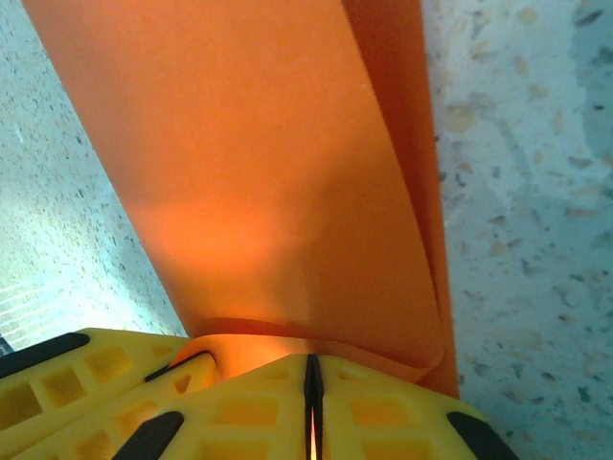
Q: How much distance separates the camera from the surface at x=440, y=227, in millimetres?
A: 62
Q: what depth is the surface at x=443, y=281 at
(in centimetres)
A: 6.5
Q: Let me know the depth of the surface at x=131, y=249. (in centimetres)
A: 14.8
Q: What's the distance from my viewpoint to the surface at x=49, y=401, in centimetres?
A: 9.5
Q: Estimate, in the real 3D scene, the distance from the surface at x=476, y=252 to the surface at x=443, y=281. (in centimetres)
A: 0.8
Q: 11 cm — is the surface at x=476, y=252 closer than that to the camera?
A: yes
